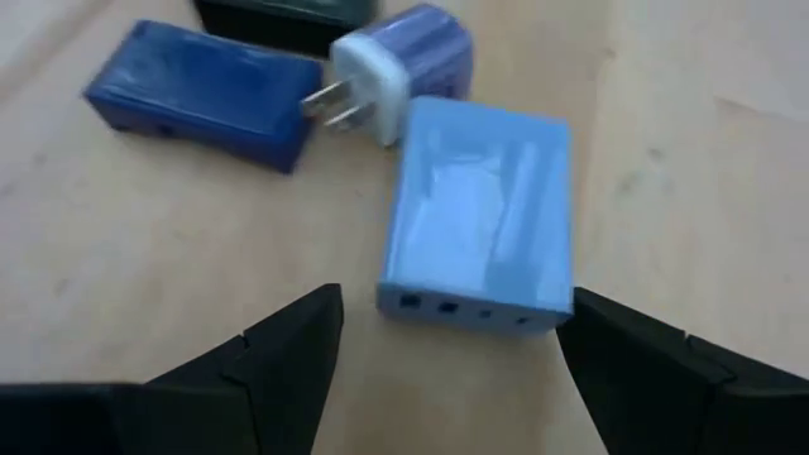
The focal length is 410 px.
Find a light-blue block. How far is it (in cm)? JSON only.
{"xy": [480, 215], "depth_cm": 9.4}
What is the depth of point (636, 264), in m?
0.124
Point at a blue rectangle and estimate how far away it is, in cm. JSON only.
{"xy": [204, 89], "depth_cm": 11.8}
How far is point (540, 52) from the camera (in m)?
0.162
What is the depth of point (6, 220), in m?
0.113
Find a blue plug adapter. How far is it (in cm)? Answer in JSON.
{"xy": [402, 57], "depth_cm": 11.1}
